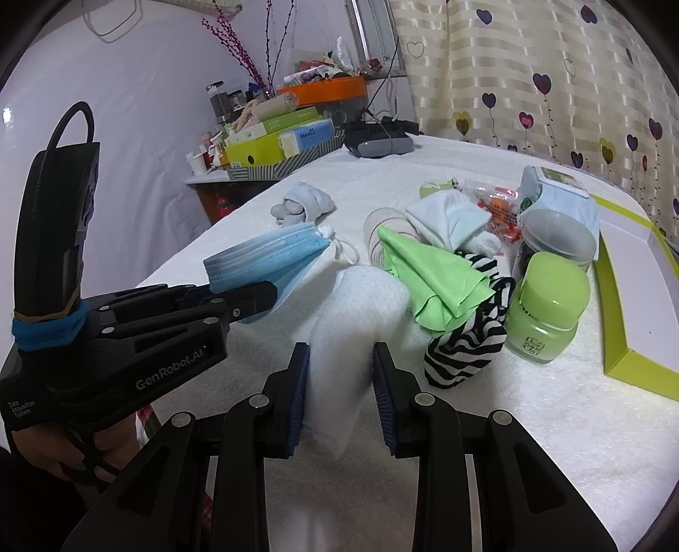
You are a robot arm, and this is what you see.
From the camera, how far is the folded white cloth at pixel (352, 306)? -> 5.0 in
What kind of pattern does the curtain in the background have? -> The curtain is decorated with colorful hearts, some of them on thin stems.
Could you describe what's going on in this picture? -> A black gripper reaches toward a soft white item on a surface covered with a white cloth, while a second gripper at the left, held by a hand, has a blue face mask at its jaws. Behind them is a pile of fabric items, jars and an open box. Further back are a cluttered shelf and a curtain.
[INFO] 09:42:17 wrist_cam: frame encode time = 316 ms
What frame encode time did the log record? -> 316 ms
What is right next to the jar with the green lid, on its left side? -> A black-and-white striped cloth item is just to the left of the green-lidded jar.
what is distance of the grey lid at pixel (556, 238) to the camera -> 5.6 in
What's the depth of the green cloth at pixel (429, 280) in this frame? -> 6.3 in
